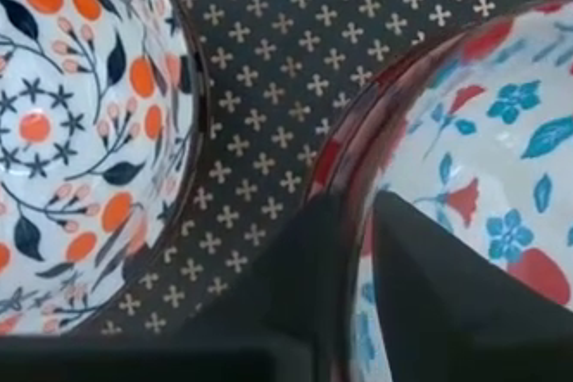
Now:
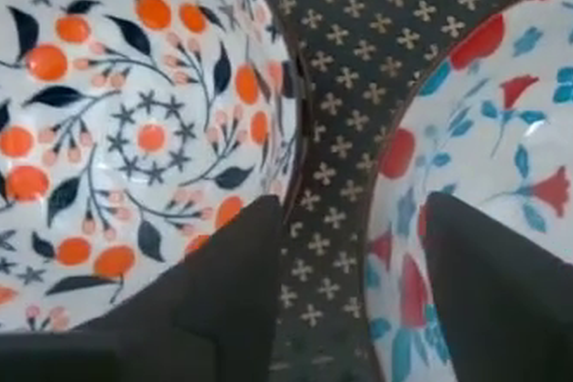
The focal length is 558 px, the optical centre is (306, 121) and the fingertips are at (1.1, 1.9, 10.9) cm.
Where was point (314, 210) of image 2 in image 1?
[207, 208]
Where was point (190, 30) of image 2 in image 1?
[84, 16]
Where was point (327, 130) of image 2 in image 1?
[223, 128]
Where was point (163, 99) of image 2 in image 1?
[49, 87]
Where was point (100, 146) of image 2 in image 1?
out of view
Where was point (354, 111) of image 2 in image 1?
[253, 110]
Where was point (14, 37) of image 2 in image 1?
out of view
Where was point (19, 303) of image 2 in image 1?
out of view
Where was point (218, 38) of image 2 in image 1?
[113, 27]
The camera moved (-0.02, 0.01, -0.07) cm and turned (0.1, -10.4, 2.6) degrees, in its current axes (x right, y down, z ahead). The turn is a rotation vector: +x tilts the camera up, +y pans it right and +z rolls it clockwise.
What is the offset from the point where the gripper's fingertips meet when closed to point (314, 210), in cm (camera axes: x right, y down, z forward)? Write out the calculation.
Match in image 1: (207, 208)
Lens distortion: small
Corrected for the turn = (207, 208) rotated by (-0.1, 10.4, -2.6) degrees = (313, 210)
Parallax in x = 313 - 314 = -1 px, too small to triangulate
Estimated depth ≈ 20.1 cm
Right of the camera = (x - centre x) · depth / focal length = (314 - 306) · 20.1 / 558 = 0.3 cm
Down from the camera = (y - centre y) · depth / focal length = (210 - 121) · 20.1 / 558 = 3.2 cm
Offset = (right, down, depth) - fingertips = (0.3, 3.2, 20.1) - (1.1, 1.9, 10.9) = (-0.8, 1.3, 9.2) cm
Between the fingers? no
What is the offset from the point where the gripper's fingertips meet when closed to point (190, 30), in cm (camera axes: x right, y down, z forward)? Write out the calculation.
Match in image 1: (84, 16)
Lens distortion: small
Corrected for the turn = (84, 16) rotated by (-0.1, 10.4, -2.6) degrees = (190, 30)
Parallax in x = 190 - 190 = 0 px, too small to triangulate
Estimated depth ≈ 18.3 cm
Right of the camera = (x - centre x) · depth / focal length = (190 - 306) · 18.3 / 558 = -3.8 cm
Down from the camera = (y - centre y) · depth / focal length = (30 - 121) · 18.3 / 558 = -3.0 cm
Offset = (right, down, depth) - fingertips = (-3.8, -3.0, 18.3) - (1.1, 1.9, 10.9) = (-4.9, -4.9, 7.4) cm
Between the fingers? no
